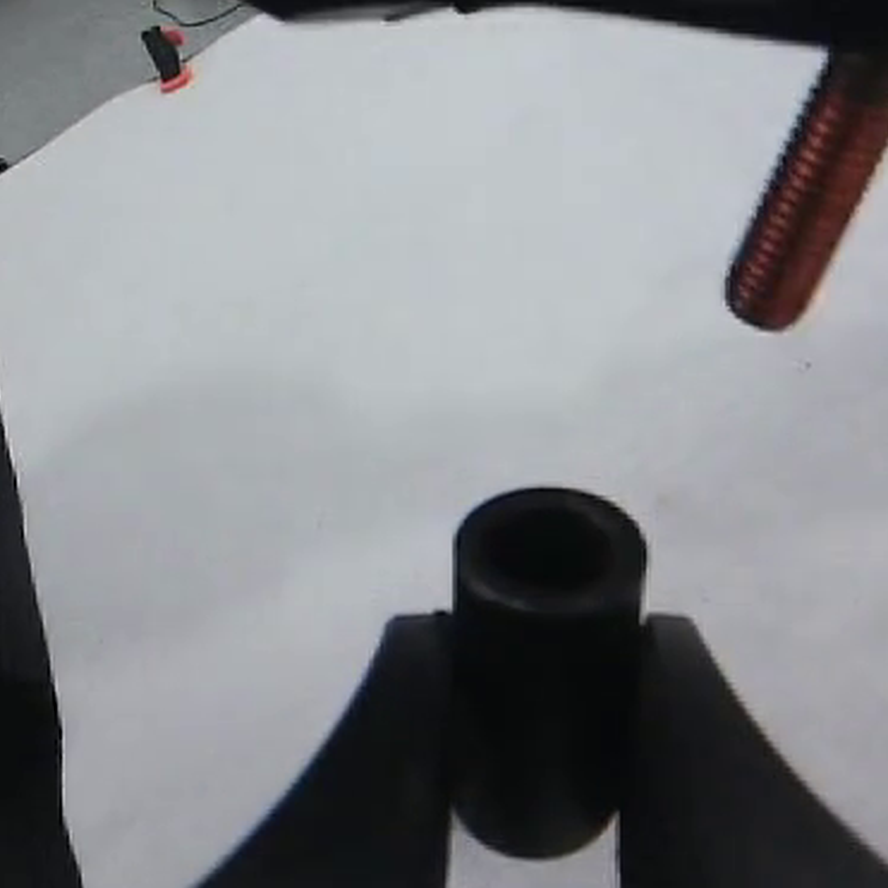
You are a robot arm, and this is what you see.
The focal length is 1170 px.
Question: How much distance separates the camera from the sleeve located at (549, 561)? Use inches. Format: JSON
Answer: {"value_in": 4.3}

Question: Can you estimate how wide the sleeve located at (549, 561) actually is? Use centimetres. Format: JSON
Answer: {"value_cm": 1.7}

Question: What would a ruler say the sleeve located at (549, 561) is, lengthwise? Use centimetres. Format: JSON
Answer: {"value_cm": 3.7}

